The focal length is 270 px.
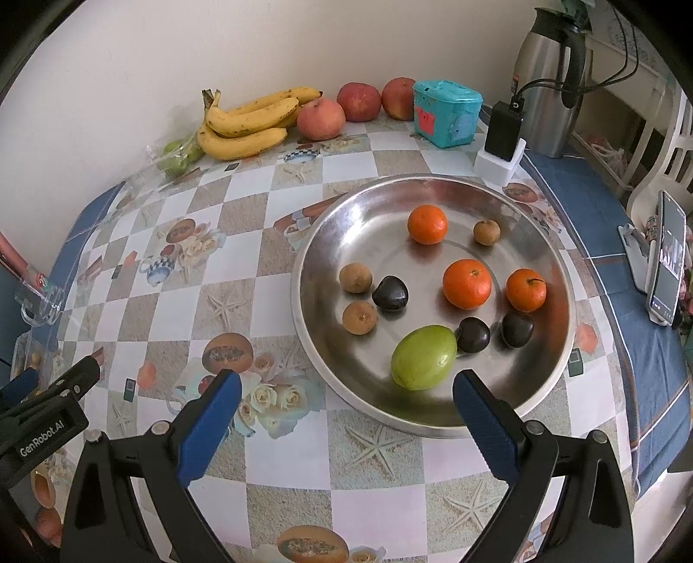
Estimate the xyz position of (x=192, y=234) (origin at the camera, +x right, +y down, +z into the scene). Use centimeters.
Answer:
(-19.5, -8.0, 29.2)

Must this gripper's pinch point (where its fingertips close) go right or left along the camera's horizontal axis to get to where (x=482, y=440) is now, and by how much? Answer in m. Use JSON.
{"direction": "right", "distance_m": 0.049}

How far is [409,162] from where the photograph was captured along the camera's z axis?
0.30m

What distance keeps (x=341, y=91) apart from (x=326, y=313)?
0.38 m

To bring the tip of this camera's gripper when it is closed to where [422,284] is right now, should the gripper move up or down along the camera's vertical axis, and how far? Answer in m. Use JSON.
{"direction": "up", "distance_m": 0.048}

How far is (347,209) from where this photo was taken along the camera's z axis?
23.4 cm

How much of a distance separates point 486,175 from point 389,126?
18.0 cm

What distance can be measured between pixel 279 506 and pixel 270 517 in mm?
14

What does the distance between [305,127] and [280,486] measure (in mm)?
421

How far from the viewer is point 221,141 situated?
1.123 feet

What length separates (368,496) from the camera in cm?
14.7

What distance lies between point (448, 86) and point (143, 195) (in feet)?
1.83

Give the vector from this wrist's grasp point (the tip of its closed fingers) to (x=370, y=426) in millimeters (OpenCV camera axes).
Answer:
(17, 55, 43)

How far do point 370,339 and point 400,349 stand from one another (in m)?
0.04

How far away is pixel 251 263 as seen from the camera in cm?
25.4

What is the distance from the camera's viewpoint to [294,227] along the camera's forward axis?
268 mm

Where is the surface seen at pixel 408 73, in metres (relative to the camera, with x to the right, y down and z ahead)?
(0.116, -0.413, 0.348)

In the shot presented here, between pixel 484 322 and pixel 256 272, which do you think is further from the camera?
pixel 256 272

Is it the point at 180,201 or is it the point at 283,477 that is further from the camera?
the point at 180,201

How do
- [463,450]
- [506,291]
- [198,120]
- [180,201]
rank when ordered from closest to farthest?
[463,450], [506,291], [180,201], [198,120]

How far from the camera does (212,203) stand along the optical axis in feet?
1.02

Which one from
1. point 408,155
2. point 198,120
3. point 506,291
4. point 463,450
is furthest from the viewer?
point 198,120

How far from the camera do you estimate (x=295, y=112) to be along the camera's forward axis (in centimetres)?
34.2

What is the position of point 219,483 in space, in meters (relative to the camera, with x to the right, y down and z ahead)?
(-0.101, 0.150, 0.158)

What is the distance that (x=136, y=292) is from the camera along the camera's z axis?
265 mm

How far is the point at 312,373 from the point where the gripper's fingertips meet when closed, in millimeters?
75

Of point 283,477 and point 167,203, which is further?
point 167,203
